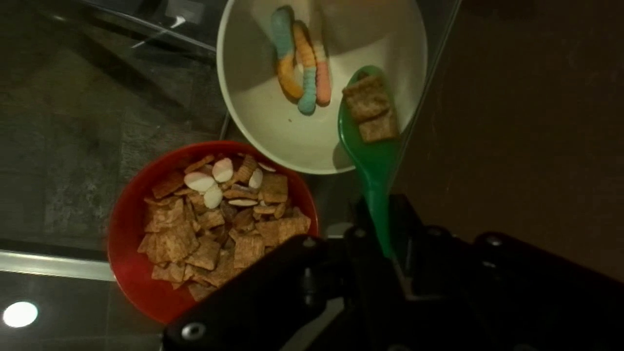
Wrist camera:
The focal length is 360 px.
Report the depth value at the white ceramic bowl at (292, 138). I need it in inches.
Close to 8.7 inches.

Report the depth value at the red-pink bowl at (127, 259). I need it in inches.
Close to 8.3 inches.

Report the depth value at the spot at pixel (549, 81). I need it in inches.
Close to 10.2 inches.

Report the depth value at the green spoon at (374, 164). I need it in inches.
Close to 6.6 inches.

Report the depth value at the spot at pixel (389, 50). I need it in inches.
Close to 8.7 inches.

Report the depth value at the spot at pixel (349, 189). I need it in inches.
Close to 12.4 inches.

